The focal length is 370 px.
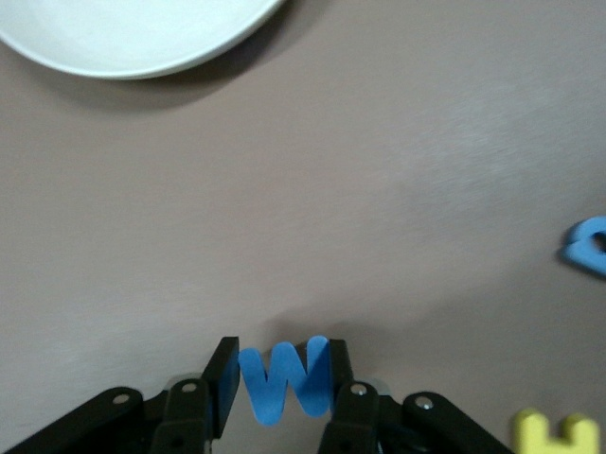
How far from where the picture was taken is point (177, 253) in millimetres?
190

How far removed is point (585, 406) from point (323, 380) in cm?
12.2

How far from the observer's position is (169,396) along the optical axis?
112 millimetres

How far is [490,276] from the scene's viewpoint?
175mm

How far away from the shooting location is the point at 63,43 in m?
0.198

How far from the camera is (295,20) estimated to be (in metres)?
0.197

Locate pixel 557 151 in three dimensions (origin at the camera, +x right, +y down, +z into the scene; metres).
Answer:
(0.123, -0.039, 0.178)

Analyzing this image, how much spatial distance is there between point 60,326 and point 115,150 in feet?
0.321

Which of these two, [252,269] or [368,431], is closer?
[368,431]

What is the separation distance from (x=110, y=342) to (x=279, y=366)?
9.8 centimetres

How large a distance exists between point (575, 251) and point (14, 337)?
282mm

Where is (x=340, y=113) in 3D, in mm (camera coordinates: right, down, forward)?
(18, -61, 190)

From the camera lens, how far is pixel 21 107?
0.678ft

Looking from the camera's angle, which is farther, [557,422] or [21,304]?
[21,304]

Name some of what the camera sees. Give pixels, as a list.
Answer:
- yellow letter (556, 445)

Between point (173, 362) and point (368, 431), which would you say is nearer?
point (368, 431)

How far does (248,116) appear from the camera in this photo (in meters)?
0.194

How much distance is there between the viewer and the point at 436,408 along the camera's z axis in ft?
0.345
